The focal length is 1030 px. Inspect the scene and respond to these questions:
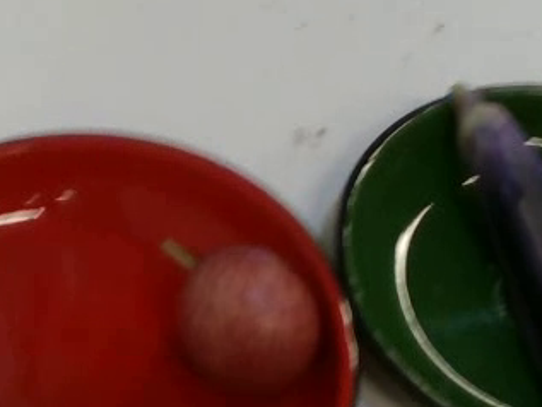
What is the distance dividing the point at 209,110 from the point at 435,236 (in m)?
0.15

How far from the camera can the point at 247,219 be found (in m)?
0.51

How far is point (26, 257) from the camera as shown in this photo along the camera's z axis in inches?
19.95

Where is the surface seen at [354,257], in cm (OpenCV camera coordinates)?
(4.0, 2.6, 48.9)

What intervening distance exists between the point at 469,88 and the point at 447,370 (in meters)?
0.19

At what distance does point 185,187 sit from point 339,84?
13.3 cm

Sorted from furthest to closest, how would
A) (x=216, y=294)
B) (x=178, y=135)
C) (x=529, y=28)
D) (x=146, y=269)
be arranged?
(x=529, y=28), (x=178, y=135), (x=146, y=269), (x=216, y=294)

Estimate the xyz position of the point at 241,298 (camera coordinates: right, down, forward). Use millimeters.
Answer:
(-12, 40, 438)

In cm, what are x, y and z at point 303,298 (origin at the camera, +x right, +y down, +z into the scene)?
(1.4, 4.2, 45.1)

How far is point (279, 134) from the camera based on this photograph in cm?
57.5

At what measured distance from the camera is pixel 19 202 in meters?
0.52

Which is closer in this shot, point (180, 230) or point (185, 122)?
point (180, 230)

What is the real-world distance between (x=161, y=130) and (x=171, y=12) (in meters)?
0.10

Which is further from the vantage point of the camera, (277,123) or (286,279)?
(277,123)

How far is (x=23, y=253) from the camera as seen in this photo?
0.51 meters

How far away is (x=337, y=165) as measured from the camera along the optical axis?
1.848 ft

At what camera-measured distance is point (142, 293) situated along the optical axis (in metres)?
0.50

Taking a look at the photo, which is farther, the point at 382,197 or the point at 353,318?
the point at 382,197

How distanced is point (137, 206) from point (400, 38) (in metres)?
0.21

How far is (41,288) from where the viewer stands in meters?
0.50

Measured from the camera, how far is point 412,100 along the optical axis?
59.8cm

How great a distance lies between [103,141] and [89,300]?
81 mm

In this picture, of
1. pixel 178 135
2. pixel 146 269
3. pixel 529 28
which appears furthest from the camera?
pixel 529 28
